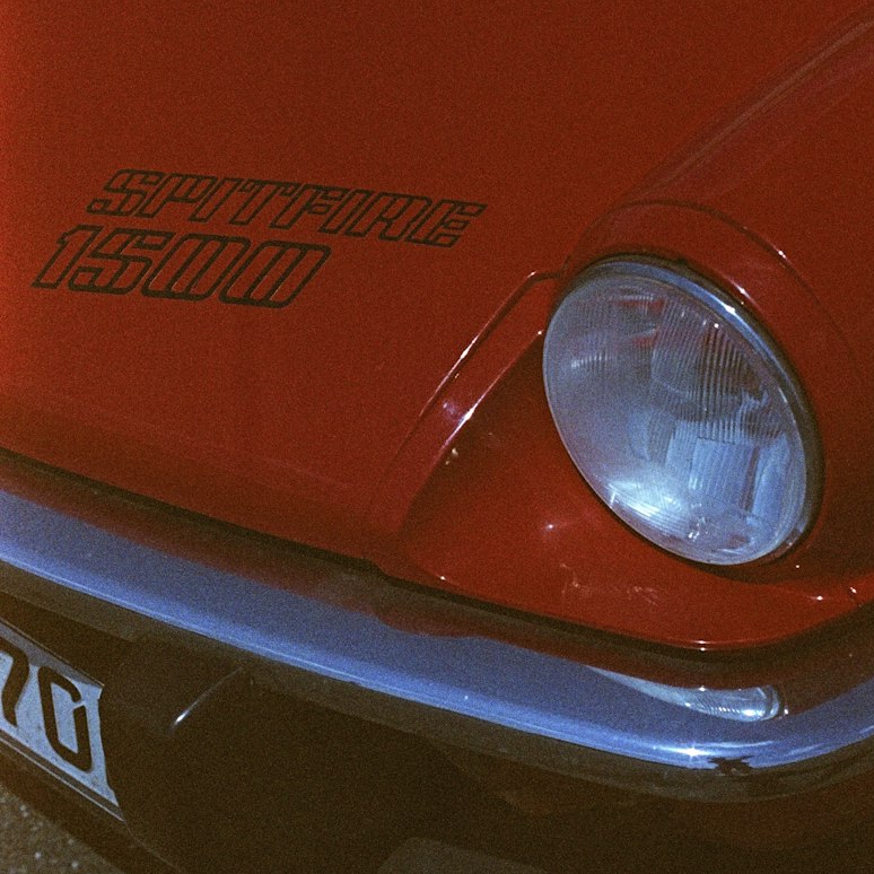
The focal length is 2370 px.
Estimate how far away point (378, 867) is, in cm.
141.8
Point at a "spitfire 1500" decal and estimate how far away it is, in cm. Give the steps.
Pixel: (234, 251)
Edges: (53, 251), (482, 210)
Size in pixels = √((482 - 53)² + (251 - 210)²) = 431 px
Real size ≈ 25.6 cm
Depth = focal length · real size / size in pixels = 2370 · 25.6 / 431 = 140.8 cm
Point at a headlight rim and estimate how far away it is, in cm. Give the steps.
Pixel: (770, 361)
Edges: (630, 253), (797, 545)
Size in pixels = √((797 - 630)² + (545 - 253)²) = 336 px
Real size ≈ 17.2 cm
Depth = focal length · real size / size in pixels = 2370 · 17.2 / 336 = 121.3 cm
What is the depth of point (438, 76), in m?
1.449
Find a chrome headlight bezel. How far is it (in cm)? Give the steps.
Pixel: (758, 365)
Edges: (585, 270), (800, 539)
Size in pixels = √((800 - 585)² + (539 - 270)²) = 344 px
Real size ≈ 17.8 cm
Depth = focal length · real size / size in pixels = 2370 · 17.8 / 344 = 122.6 cm
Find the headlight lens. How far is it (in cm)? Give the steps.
Pixel: (680, 412)
Edges: (582, 277), (783, 549)
Size in pixels = √((783 - 582)² + (549 - 277)²) = 338 px
Real size ≈ 17.9 cm
Depth = focal length · real size / size in pixels = 2370 · 17.9 / 338 = 125.5 cm
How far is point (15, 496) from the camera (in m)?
1.436
